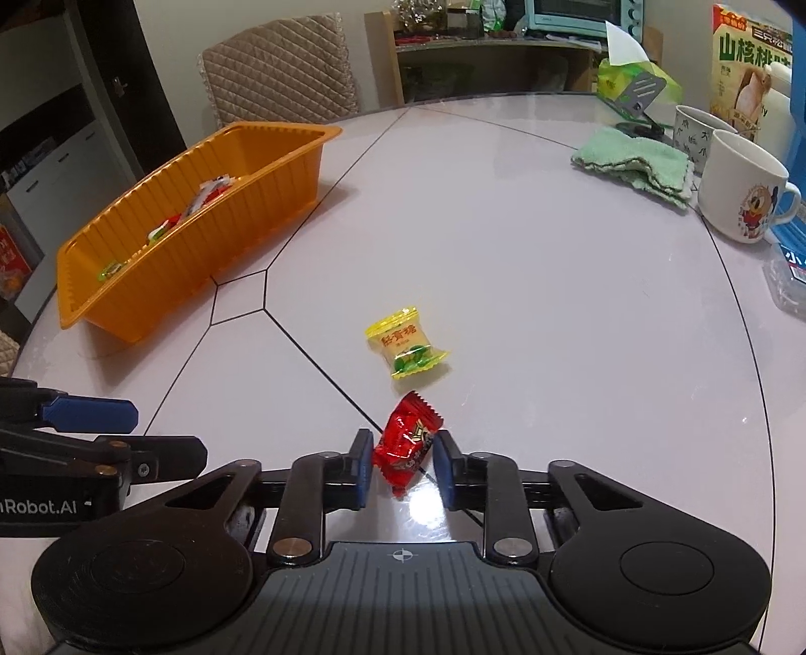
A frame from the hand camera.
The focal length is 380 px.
Reading the photo right to left like a line of Arabic text, do you come to the green cloth at pixel (653, 167) after or before the photo's centre?
Answer:
before
If we cropped this photo down to only its left half, would the orange tray at pixel (264, 148) still be in it?
Answer:
yes
